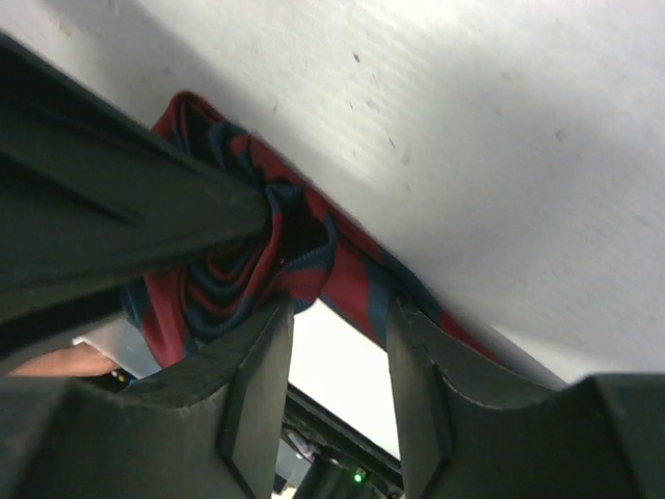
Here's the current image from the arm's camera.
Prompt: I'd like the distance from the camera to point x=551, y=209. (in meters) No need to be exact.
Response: Depth: 0.10 m.

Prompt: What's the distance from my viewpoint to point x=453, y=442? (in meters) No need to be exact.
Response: Close to 0.06 m.

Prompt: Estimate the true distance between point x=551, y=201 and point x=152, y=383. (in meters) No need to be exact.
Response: The distance is about 0.09 m.

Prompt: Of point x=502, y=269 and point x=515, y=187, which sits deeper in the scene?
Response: The more distant is point x=502, y=269.

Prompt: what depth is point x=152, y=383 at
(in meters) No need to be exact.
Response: Close to 0.08 m.

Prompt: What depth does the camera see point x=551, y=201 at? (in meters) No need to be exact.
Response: It's 0.10 m away.

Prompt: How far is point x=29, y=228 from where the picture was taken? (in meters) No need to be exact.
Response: It's 0.10 m away.

